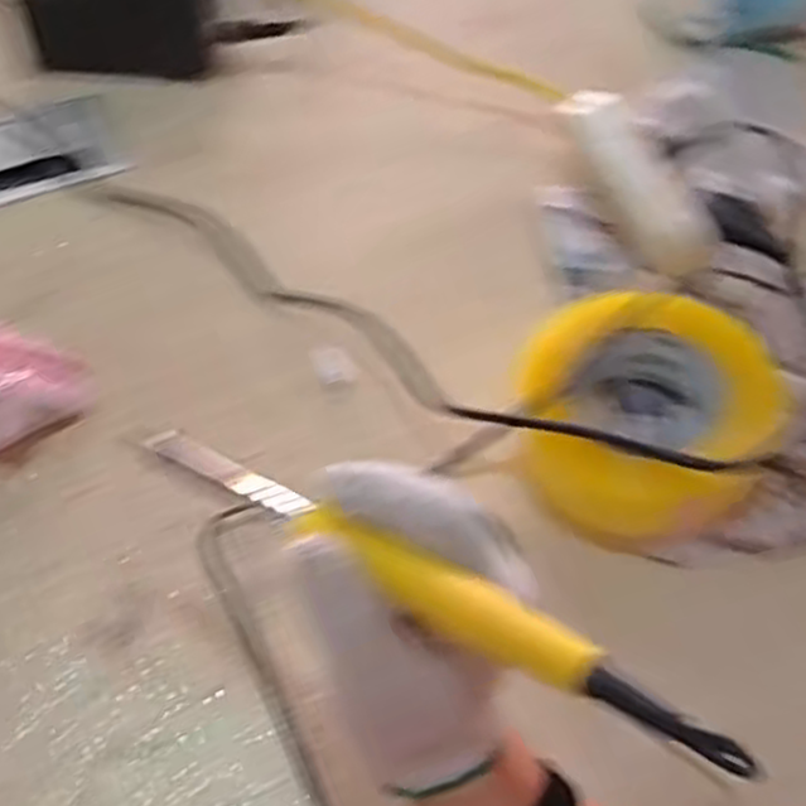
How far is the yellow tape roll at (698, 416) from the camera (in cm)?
52.0
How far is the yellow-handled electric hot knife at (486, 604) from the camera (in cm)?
32.2
